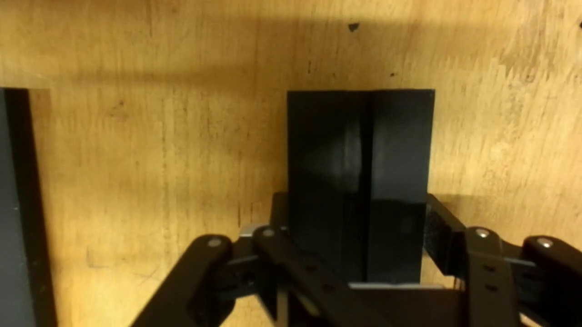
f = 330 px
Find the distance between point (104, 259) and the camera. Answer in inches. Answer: around 6.8 in
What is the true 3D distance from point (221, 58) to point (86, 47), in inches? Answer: around 2.4 in
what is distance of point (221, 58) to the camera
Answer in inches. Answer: around 6.0 in
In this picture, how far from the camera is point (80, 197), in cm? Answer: around 16.5 cm
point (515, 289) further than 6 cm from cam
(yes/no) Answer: yes
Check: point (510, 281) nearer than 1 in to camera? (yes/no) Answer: no
